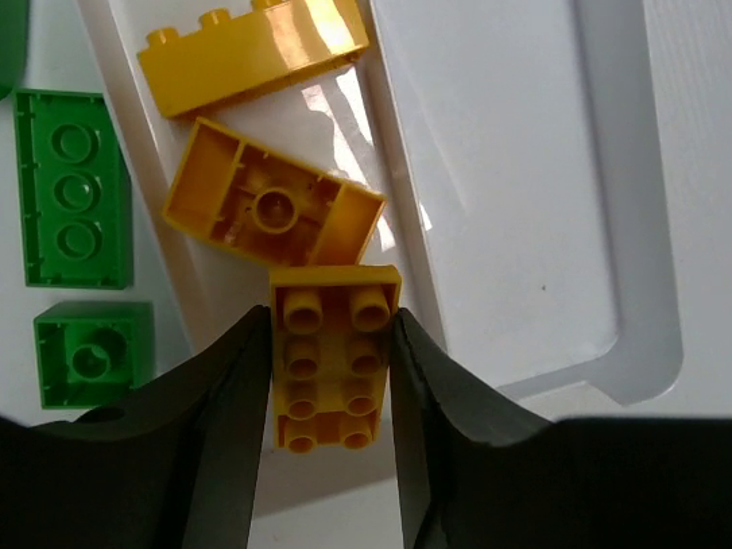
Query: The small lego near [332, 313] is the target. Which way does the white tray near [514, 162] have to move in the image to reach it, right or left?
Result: left
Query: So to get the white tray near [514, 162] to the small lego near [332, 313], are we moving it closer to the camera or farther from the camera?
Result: closer
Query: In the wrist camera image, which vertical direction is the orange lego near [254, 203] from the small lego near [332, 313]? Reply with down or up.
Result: up
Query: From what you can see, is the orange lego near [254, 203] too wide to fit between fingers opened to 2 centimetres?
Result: yes
